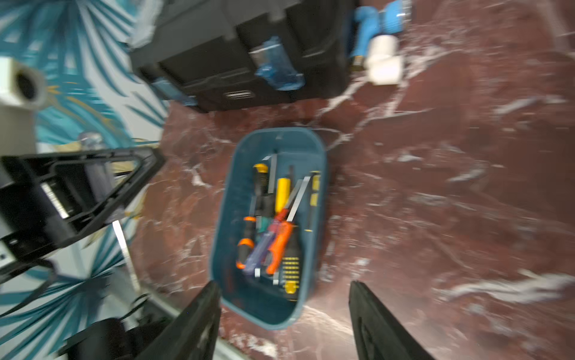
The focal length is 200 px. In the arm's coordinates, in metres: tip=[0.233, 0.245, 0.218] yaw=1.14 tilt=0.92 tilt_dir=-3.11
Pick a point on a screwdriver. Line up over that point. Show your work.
Screwdriver: pixel (246, 244)
Going straight down, the gripper lands at: (363, 266)
Error right in the picture ≈ -0.178 m
Error up in the picture ≈ 0.026 m
Picture right, in the arm's axes = (cos(yaw), sin(yaw)) = (cos(1.14), sin(1.14)) = (0.418, 0.909)
Picture up, in the arm's axes = (-sin(yaw), cos(yaw)) = (-0.909, 0.418)
Move = error right × picture right + error up × picture up = -0.178 × (0.418, 0.909) + 0.026 × (-0.909, 0.418) = (-0.098, -0.151) m
Target = tip + move = (0.233, 0.245) + (-0.098, -0.151) = (0.135, 0.094) m
Distance to move = √((-0.098)² + (-0.151)²) = 0.180 m
Lined up already (within 0.02 m)? 0.180 ≥ 0.02, so no
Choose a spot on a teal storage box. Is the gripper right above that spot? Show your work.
Teal storage box: pixel (252, 298)
Going straight down, the gripper lands at: (363, 266)
Error right in the picture ≈ -0.157 m
Error up in the picture ≈ -0.046 m
Picture right, in the arm's axes = (cos(yaw), sin(yaw)) = (cos(1.14), sin(1.14)) = (0.418, 0.909)
Picture up, in the arm's axes = (-sin(yaw), cos(yaw)) = (-0.909, 0.418)
Move = error right × picture right + error up × picture up = -0.157 × (0.418, 0.909) + (-0.046) × (-0.909, 0.418) = (-0.024, -0.162) m
Target = tip + move = (0.233, 0.245) + (-0.024, -0.162) = (0.209, 0.083) m
Distance to move = √((-0.024)² + (-0.162)²) = 0.164 m
Lined up (within 0.02 m)? 0.164 ≥ 0.02, so no
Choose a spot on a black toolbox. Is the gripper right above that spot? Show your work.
Black toolbox: pixel (208, 34)
Going straight down, the gripper lands at: (363, 266)
Error right in the picture ≈ -0.131 m
Error up in the picture ≈ 0.267 m
Picture right, in the arm's axes = (cos(yaw), sin(yaw)) = (cos(1.14), sin(1.14)) = (0.418, 0.909)
Picture up, in the arm's axes = (-sin(yaw), cos(yaw)) = (-0.909, 0.418)
Move = error right × picture right + error up × picture up = -0.131 × (0.418, 0.909) + 0.267 × (-0.909, 0.418) = (-0.297, -0.007) m
Target = tip + move = (0.233, 0.245) + (-0.297, -0.007) = (-0.064, 0.238) m
Distance to move = √((-0.297)² + (-0.007)²) = 0.297 m
Lined up (within 0.02 m)? 0.297 ≥ 0.02, so no
